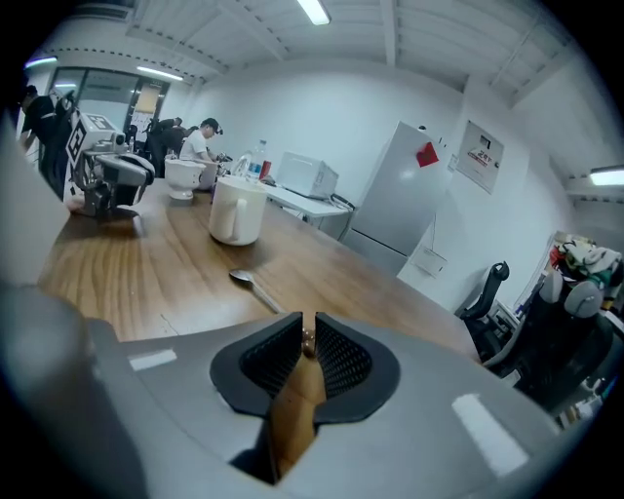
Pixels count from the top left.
How do the point at (357, 271) and the point at (426, 253) compare, which is closer to the camera?
=> the point at (357, 271)
How much more distant from the viewpoint is the point at (400, 233) than the point at (211, 277)? In millimetres, please.
=> 743 millimeters
At which pixel can you see a mug, and how far away, in millimetres?
=> (237, 210), 160 millimeters
camera to the spoon distance pls
In millimetres, please.
=> 163 millimeters
